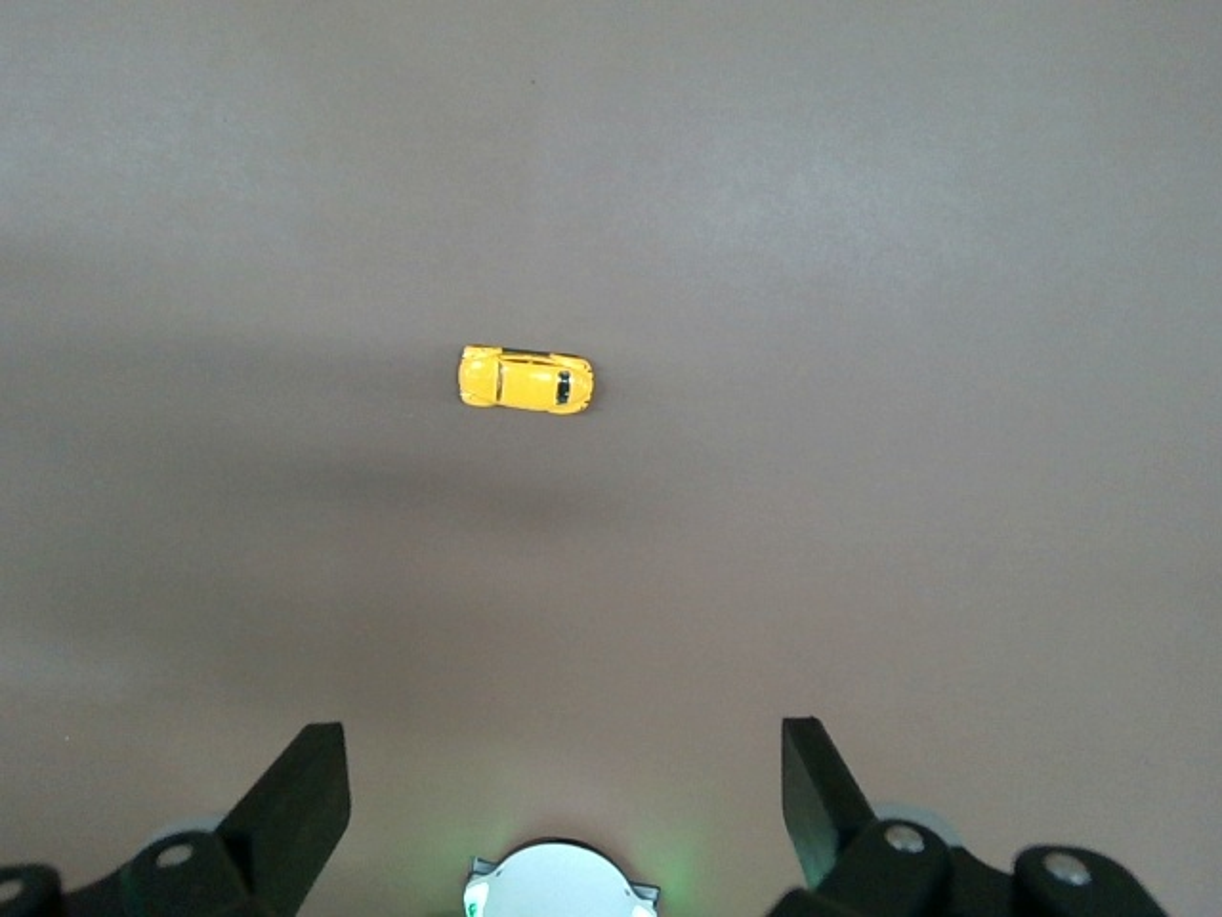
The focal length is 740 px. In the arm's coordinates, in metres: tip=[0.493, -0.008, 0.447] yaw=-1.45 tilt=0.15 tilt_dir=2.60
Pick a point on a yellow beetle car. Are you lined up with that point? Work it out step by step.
Yellow beetle car: pixel (499, 377)
Going straight down, the gripper lands at: (646, 408)
Offset right in the picture ≈ -0.109 m
Offset up in the picture ≈ 0.030 m
Picture right, in the arm's axes = (cos(yaw), sin(yaw)) = (cos(-1.45), sin(-1.45)) = (0.121, -0.993)
Picture up, in the arm's axes = (-sin(yaw), cos(yaw)) = (0.993, 0.121)
Move = offset right × picture right + offset up × picture up = -0.109 × (0.121, -0.993) + 0.030 × (0.993, 0.121) = (0.017, 0.112) m
Target = tip + move = (0.493, -0.008) + (0.017, 0.112) = (0.510, 0.104) m
Distance to move = √(0.017² + 0.112²) = 0.113 m
Lined up (within 0.02 m)? 0.113 ≥ 0.02, so no
